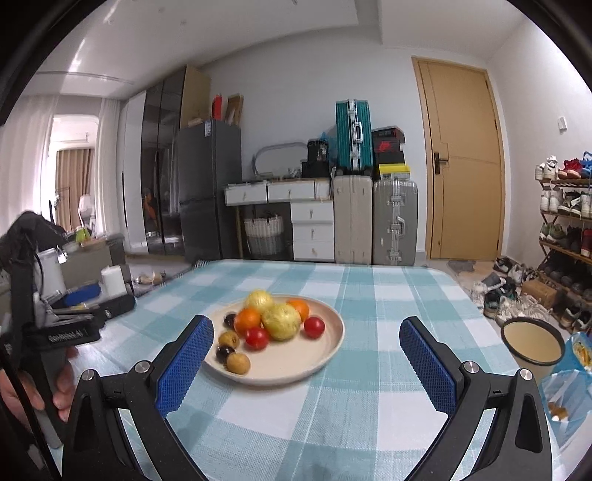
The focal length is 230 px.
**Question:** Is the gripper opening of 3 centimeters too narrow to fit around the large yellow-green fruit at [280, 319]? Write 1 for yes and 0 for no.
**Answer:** 1

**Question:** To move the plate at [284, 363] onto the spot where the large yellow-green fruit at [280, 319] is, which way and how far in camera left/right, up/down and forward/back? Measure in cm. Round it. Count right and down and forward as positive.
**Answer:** (-1, -5, 3)

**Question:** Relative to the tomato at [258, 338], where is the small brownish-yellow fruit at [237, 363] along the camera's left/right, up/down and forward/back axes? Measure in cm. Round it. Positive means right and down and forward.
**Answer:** (-2, 1, -4)

